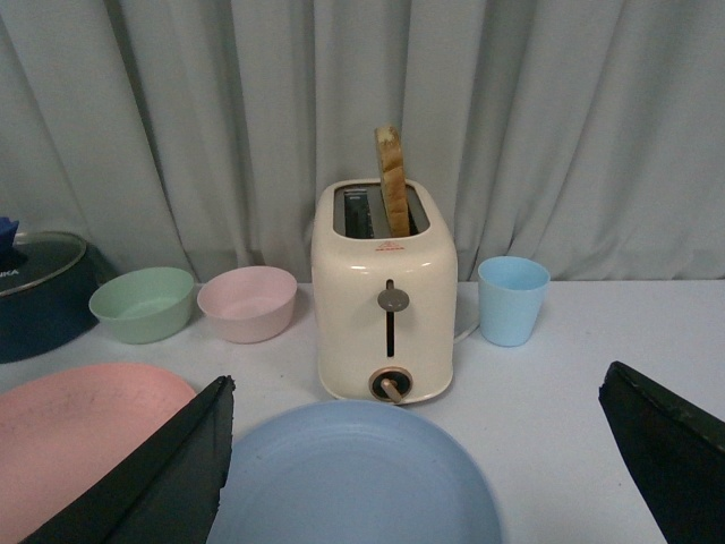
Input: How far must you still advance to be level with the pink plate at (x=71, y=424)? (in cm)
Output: 21.3 cm
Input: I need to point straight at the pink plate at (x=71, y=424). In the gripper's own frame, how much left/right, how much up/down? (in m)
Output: 0.278 m left; 0.255 m down
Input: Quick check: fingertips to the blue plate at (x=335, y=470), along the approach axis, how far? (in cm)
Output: 16.4 cm
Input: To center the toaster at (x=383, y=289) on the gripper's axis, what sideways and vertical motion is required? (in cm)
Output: 0.8 cm right; 11.9 cm down
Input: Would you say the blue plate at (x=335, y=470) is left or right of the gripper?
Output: left
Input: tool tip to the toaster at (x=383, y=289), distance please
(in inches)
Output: 10.2 in
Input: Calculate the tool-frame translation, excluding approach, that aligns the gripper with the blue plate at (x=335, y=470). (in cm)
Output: 3.1 cm left; 25.2 cm down
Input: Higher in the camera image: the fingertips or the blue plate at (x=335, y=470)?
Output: the fingertips
